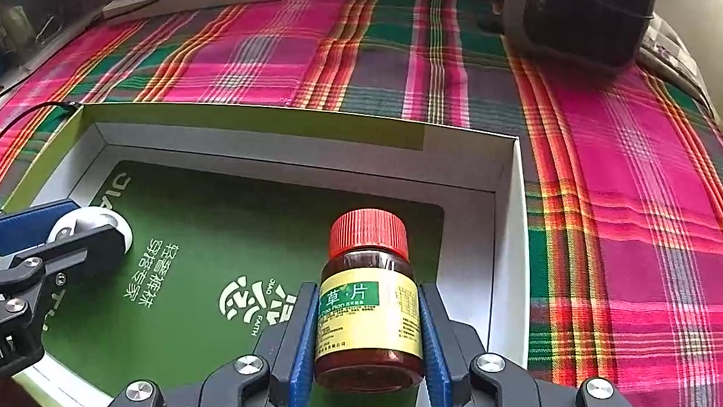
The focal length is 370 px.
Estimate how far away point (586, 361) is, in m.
0.115
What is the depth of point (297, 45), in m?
0.257
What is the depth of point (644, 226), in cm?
15.3
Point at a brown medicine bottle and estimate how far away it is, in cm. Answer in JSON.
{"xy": [368, 312], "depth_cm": 9.8}
